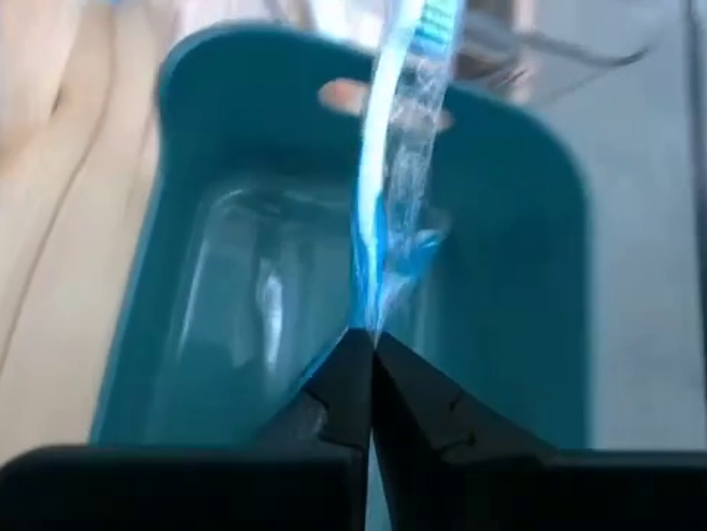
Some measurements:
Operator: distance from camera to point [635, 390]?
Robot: About 52.0in.
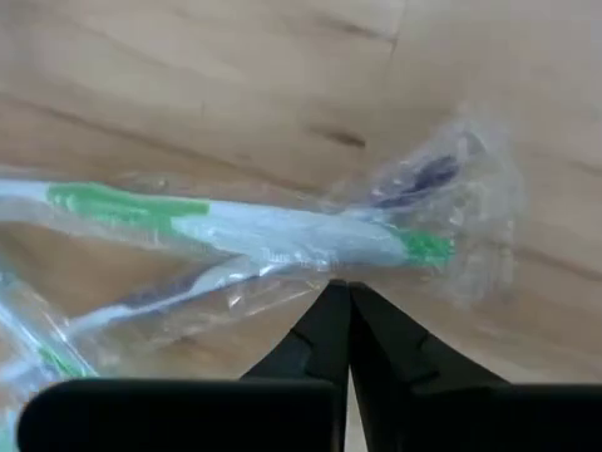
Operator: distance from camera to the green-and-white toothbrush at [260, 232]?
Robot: About 4.8in.
